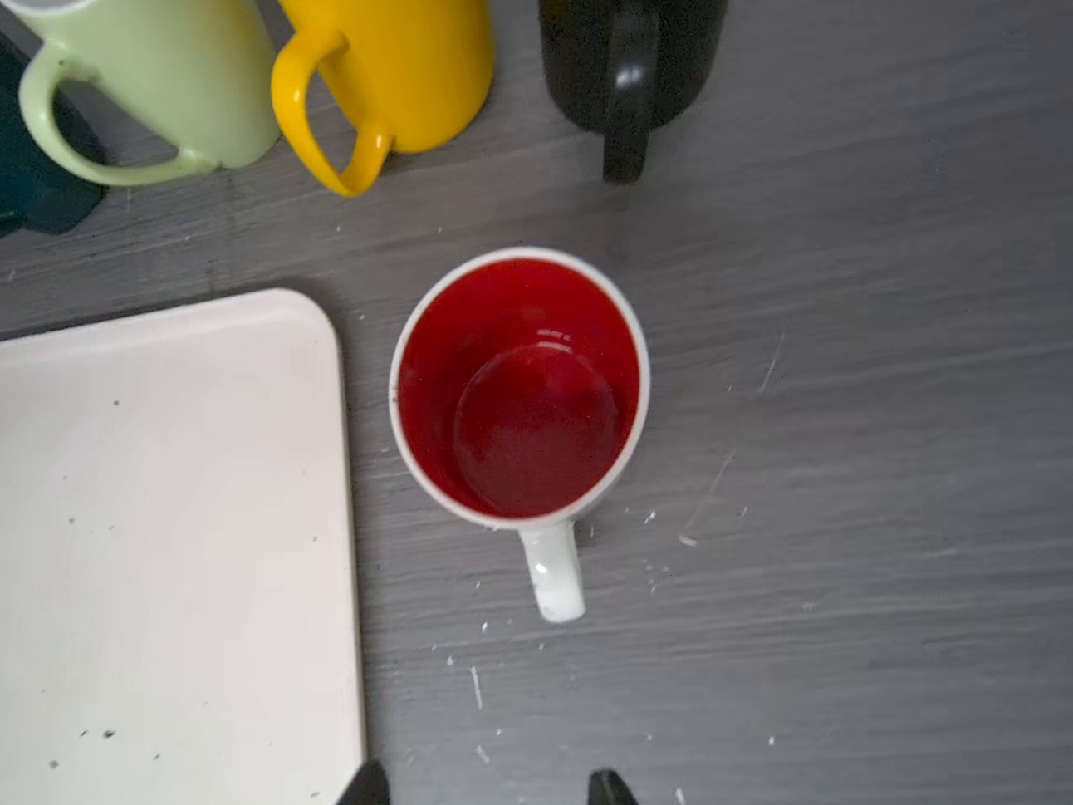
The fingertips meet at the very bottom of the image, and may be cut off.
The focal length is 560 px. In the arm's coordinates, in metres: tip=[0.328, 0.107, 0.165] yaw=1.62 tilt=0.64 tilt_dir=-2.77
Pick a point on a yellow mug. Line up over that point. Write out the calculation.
Yellow mug: at (393, 34)
Spot straight below the gripper: (563, 651)
Offset right in the image ≈ -0.050 m
Offset up in the image ≈ 0.219 m
Image right, in the arm's axes = (cos(yaw), sin(yaw)) = (cos(1.62), sin(1.62)) = (-0.049, 0.999)
Image up, in the arm's axes = (-sin(yaw), cos(yaw)) = (-0.999, -0.049)
Move = offset right · image right + offset up · image up = -0.050 · (-0.049, 0.999) + 0.219 · (-0.999, -0.049) = (-0.216, -0.061) m
Goal = tip + move = (0.328, 0.107) + (-0.216, -0.061) = (0.112, 0.046) m
Distance to move = √((-0.216)² + (-0.061)²) = 0.224 m
Already lined up (within 0.02 m)? 0.224 ≥ 0.02, so no
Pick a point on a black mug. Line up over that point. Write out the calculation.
Black mug: at (631, 31)
Spot straight below the gripper: (563, 651)
Offset right in the image ≈ 0.035 m
Offset up in the image ≈ 0.201 m
Image right, in the arm's axes = (cos(yaw), sin(yaw)) = (cos(1.62), sin(1.62)) = (-0.049, 0.999)
Image up, in the arm's axes = (-sin(yaw), cos(yaw)) = (-0.999, -0.049)
Move = offset right · image right + offset up · image up = 0.035 · (-0.049, 0.999) + 0.201 · (-0.999, -0.049) = (-0.203, 0.025) m
Goal = tip + move = (0.328, 0.107) + (-0.203, 0.025) = (0.125, 0.132) m
Distance to move = √((-0.203)² + 0.025²) = 0.205 m
Already lined up (within 0.02 m)? 0.205 ≥ 0.02, so no
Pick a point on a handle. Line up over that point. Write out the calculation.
Handle: at (316, 45)
Spot straight below the gripper: (563, 651)
Offset right in the image ≈ -0.074 m
Offset up in the image ≈ 0.208 m
Image right, in the arm's axes = (cos(yaw), sin(yaw)) = (cos(1.62), sin(1.62)) = (-0.049, 0.999)
Image up, in the arm's axes = (-sin(yaw), cos(yaw)) = (-0.999, -0.049)
Move = offset right · image right + offset up · image up = -0.074 · (-0.049, 0.999) + 0.208 · (-0.999, -0.049) = (-0.204, -0.084) m
Goal = tip + move = (0.328, 0.107) + (-0.204, -0.084) = (0.124, 0.023) m
Distance to move = √((-0.204)² + (-0.084)²) = 0.221 m
Already lined up (within 0.02 m)? 0.221 ≥ 0.02, so no
